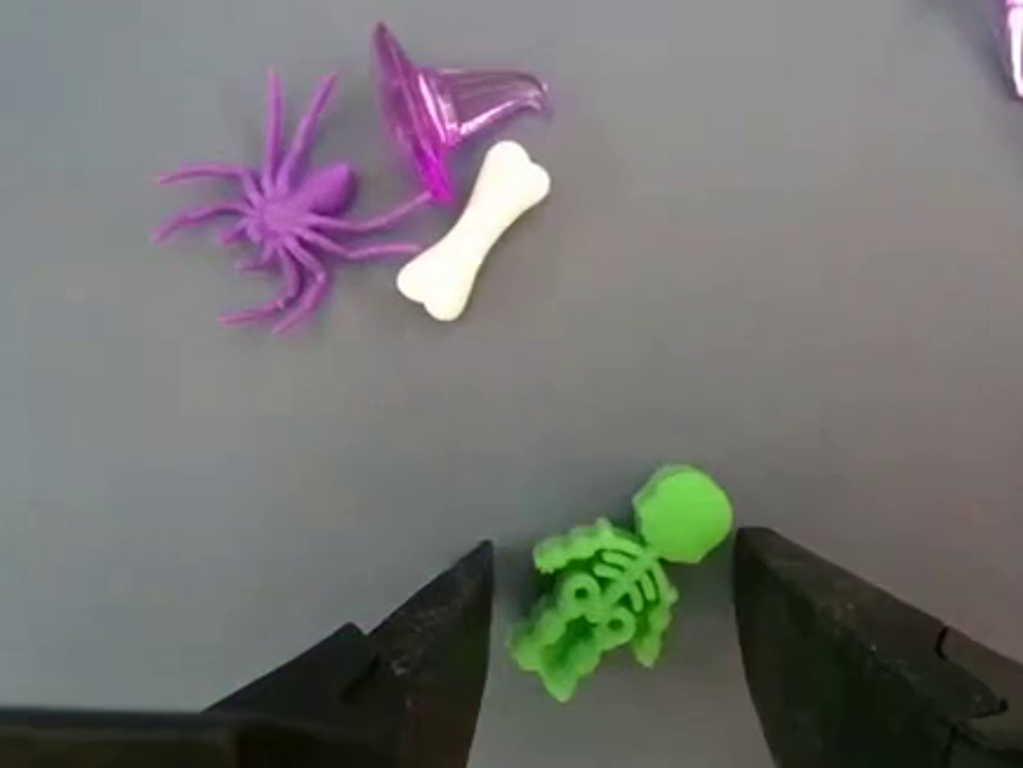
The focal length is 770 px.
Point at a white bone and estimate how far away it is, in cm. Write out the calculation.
Position in the image: (467, 232)
Edges: (422, 304), (529, 157)
Span in the image = √((529 - 422)² + (304 - 157)²) = 182 px
True span ≈ 2.4 cm
Depth = focal length × true span / span in the image = 770 × 2.4 / 182 = 10.2 cm
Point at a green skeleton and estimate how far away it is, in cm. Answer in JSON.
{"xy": [606, 597], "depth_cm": 9.8}
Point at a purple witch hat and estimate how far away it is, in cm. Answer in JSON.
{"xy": [444, 107], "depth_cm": 10.0}
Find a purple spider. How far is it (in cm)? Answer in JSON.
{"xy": [286, 213], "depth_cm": 10.0}
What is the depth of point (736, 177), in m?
0.106
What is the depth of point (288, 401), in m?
0.104
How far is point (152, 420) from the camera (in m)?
0.103
